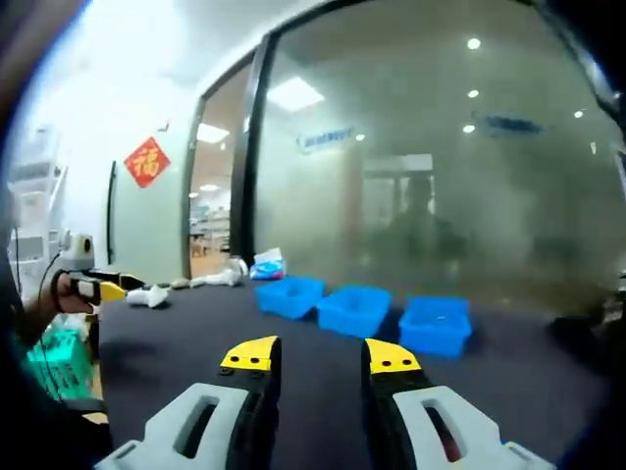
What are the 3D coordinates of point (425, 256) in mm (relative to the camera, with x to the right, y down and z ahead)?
(315, 59, 522)

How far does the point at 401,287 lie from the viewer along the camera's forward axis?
566 millimetres

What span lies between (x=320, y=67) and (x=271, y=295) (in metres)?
0.934

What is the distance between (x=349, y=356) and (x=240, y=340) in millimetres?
191

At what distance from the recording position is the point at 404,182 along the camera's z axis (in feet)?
1.801

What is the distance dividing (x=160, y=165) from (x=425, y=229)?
73.37 inches

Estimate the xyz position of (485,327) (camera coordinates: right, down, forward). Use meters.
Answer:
(0.361, 0.193, 0.292)

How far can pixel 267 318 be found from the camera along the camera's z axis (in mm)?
428

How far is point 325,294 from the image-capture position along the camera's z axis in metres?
0.606

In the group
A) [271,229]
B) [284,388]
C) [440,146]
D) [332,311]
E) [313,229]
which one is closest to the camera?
[284,388]

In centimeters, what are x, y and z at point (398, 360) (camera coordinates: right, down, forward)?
(3.7, 5.5, 7.3)

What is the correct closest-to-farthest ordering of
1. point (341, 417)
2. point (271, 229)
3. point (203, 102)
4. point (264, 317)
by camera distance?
point (341, 417) → point (264, 317) → point (271, 229) → point (203, 102)

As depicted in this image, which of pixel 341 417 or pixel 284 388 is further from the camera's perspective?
pixel 284 388

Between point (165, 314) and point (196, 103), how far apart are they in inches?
77.56

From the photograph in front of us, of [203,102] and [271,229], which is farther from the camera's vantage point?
[203,102]

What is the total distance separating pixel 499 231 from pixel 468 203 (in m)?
0.120

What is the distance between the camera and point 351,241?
2.183ft

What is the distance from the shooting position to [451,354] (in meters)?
0.237

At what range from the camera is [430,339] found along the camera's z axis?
26.1 centimetres

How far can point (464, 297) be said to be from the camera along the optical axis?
17.62 inches

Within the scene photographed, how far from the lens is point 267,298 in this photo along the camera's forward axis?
452 millimetres

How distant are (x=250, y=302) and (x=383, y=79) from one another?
83.1 cm

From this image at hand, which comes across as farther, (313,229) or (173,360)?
(313,229)
